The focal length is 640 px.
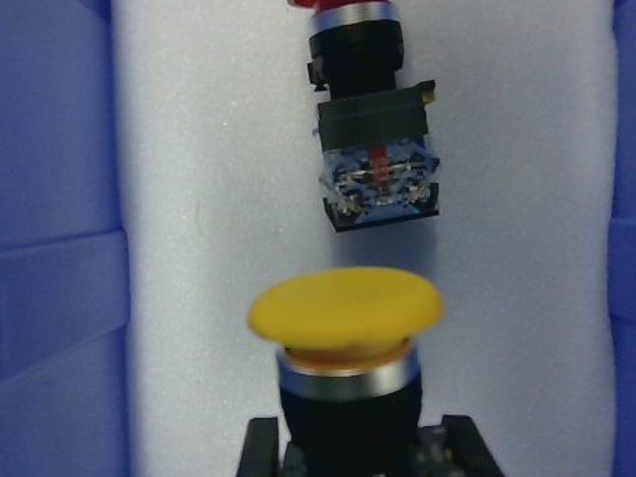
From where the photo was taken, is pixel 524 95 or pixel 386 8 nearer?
pixel 386 8

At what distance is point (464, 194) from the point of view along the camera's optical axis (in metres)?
0.22

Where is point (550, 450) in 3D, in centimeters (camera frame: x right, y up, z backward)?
(8.3, -7.6, -22.9)

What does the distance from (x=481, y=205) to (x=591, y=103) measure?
51 mm

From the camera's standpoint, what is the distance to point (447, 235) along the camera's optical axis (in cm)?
22.5

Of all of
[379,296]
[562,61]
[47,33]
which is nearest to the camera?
[379,296]

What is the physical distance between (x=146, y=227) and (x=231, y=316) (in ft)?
0.14

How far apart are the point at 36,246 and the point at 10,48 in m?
0.05

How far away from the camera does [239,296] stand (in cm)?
22.8

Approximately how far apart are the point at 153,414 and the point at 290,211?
89mm

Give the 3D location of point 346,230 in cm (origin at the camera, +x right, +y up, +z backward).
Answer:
(0.9, 0.3, -19.7)

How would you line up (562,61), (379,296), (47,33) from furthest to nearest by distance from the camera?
(562,61)
(47,33)
(379,296)

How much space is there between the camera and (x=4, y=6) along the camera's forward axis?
0.16 m

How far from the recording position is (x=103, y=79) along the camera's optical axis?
21.4cm

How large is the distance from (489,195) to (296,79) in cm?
7.9

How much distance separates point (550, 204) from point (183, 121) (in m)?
0.13

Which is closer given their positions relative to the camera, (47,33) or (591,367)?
(47,33)

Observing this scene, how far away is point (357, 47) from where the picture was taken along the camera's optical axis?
191 mm

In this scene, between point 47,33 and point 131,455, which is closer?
point 47,33

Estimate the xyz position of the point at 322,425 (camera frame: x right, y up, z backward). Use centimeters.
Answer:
(0.1, -3.5, -12.2)

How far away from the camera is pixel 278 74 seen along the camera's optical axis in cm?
22.2

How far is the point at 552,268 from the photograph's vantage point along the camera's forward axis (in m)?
0.22

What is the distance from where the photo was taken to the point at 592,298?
224 mm
